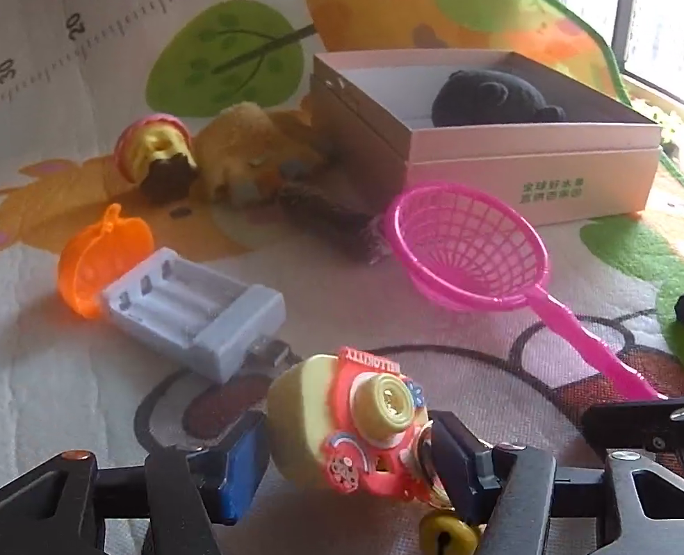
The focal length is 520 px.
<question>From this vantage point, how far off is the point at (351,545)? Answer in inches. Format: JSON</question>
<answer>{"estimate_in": 5.9}</answer>
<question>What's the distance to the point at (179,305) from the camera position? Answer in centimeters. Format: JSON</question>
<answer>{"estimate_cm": 23.5}</answer>
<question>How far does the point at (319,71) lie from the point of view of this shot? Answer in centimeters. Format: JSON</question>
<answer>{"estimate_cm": 38.8}</answer>
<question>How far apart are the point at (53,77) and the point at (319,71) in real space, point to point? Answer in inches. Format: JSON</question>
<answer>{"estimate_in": 12.4}</answer>
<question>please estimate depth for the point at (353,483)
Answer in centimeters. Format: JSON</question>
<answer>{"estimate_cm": 12.7}</answer>
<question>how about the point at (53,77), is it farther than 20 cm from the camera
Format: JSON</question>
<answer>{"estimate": true}</answer>
